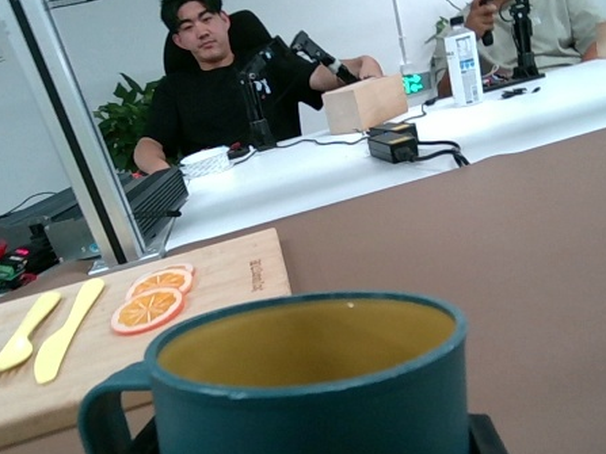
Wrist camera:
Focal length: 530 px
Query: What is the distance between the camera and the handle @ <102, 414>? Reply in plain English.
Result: Estimated at 5.6 in.
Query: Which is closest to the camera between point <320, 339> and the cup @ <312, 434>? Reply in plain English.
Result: The cup @ <312, 434> is the nearer one.
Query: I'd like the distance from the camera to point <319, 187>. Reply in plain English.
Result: Depth: 30.3 in.
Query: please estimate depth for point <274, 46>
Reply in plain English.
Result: Estimated at 61.0 in.
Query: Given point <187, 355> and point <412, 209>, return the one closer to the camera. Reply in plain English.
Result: The nearer one is point <187, 355>.
